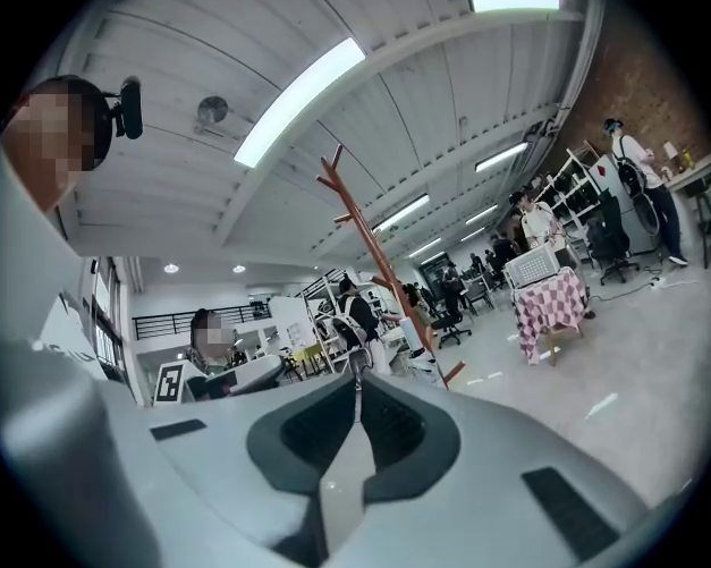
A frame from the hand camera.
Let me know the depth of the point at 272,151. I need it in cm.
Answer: 122.9 cm
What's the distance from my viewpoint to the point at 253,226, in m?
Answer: 2.255 m
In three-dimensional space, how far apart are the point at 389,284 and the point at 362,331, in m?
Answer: 1.509 m
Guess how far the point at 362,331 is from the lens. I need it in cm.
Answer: 188.8 cm
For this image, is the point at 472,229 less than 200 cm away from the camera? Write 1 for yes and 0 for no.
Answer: 0
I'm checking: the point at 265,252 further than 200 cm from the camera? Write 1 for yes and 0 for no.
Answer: 1
